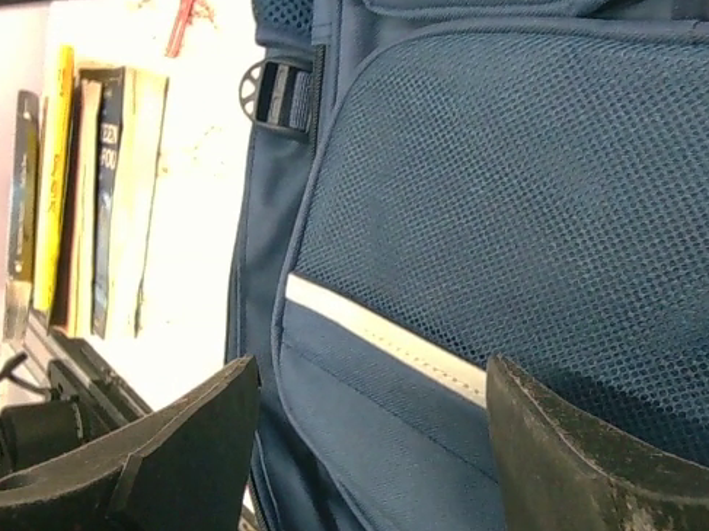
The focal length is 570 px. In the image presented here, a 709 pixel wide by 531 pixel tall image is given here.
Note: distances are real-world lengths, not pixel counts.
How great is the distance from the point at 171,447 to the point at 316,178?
143 millimetres

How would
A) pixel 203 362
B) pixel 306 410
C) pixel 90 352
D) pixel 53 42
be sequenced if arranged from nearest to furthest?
pixel 306 410, pixel 203 362, pixel 90 352, pixel 53 42

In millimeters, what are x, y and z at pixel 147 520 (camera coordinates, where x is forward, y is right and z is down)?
(83, -30, 37)

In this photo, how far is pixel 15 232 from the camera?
0.532 m

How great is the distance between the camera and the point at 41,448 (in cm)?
49.7

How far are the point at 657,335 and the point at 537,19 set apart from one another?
92 millimetres

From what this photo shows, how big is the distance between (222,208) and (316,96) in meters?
0.166

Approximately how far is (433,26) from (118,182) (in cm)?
32.8

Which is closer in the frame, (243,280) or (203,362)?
(243,280)

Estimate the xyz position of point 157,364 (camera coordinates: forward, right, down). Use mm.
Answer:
(448, -151, 77)

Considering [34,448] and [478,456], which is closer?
[478,456]

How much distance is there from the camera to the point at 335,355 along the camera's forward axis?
0.202m

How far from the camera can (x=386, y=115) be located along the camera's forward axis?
0.200m

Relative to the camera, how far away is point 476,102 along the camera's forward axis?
17.2 cm

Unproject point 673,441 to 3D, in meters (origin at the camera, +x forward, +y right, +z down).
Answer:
(0.128, 0.076, 0.042)

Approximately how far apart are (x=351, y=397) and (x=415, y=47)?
12.0cm

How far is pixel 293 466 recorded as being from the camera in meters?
0.242

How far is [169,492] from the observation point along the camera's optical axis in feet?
0.296

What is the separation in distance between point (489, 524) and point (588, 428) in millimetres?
81

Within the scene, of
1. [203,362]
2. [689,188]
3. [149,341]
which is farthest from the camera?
[149,341]

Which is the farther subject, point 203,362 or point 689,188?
point 203,362

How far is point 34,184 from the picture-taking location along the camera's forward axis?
561mm

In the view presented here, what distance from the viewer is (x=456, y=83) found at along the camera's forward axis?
177mm
